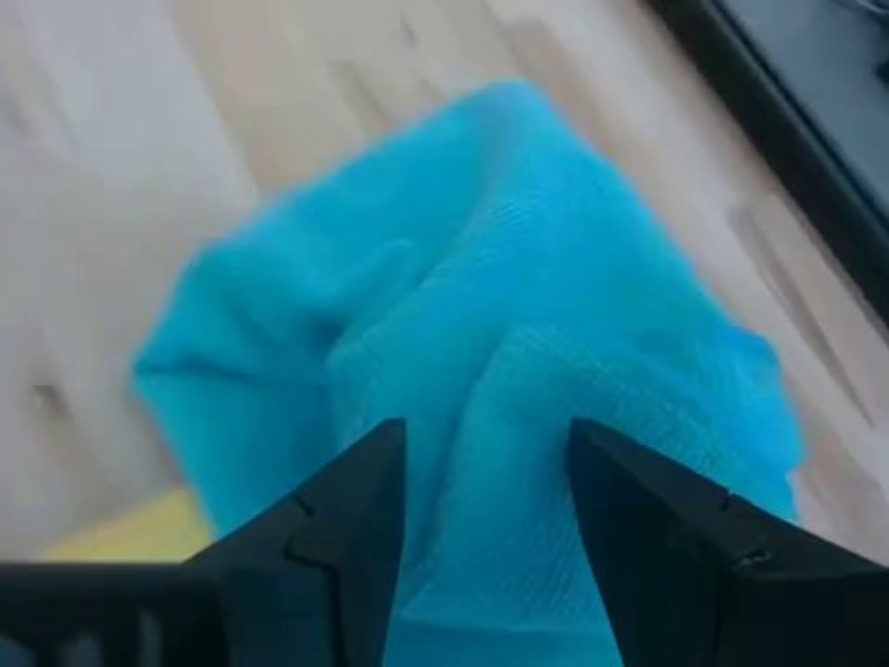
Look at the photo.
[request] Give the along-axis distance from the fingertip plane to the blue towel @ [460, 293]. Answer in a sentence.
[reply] Counting only the direction the gripper points, the blue towel @ [460, 293] is ahead of the jaw tips by 3 centimeters.
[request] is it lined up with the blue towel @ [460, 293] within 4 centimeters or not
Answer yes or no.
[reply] Yes.
